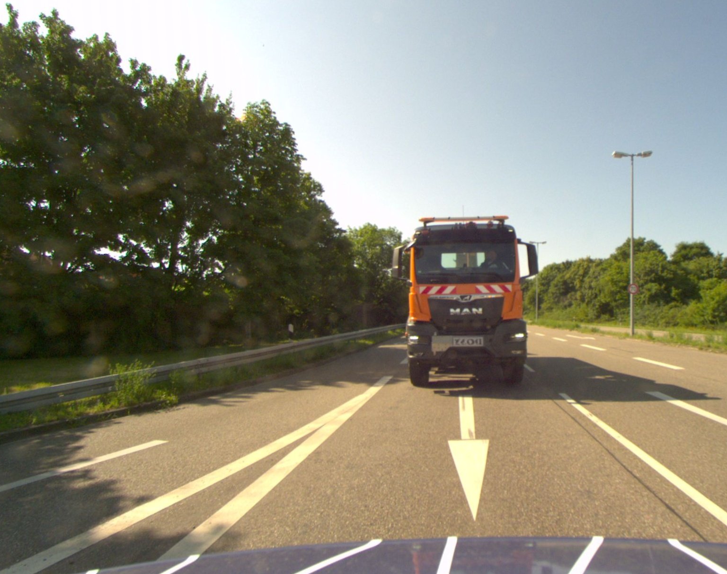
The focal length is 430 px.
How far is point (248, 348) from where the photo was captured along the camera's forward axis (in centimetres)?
2119

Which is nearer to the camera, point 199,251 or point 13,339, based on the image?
point 13,339

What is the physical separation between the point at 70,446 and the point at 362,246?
119 feet

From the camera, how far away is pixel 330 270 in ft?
96.6

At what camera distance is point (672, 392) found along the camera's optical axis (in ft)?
24.5

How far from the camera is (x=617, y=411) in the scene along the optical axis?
20.4 feet

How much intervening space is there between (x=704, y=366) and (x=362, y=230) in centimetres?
3850

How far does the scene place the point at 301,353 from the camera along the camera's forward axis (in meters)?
14.5

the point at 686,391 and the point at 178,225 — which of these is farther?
the point at 178,225

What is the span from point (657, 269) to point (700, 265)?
11.9 metres

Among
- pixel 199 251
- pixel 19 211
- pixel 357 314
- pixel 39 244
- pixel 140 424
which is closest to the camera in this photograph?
pixel 140 424

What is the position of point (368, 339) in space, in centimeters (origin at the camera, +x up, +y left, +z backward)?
(-315, -54, -2623)

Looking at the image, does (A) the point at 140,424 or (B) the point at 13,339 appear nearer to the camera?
(A) the point at 140,424

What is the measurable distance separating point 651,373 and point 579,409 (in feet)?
16.5

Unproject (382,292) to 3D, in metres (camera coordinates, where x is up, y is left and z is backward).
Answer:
(-0.50, -2.11, -40.94)

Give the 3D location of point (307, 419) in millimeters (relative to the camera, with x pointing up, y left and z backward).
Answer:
(-2212, 849, -7346)

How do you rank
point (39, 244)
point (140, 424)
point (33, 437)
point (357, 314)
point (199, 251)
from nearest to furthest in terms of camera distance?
point (33, 437) → point (140, 424) → point (39, 244) → point (199, 251) → point (357, 314)

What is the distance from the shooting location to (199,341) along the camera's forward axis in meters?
23.3

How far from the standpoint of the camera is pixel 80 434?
7.59m

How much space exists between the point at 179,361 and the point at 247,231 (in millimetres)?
7364

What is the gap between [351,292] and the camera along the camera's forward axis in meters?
30.7

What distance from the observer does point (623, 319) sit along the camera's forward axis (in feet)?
178

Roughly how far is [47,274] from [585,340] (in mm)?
22540
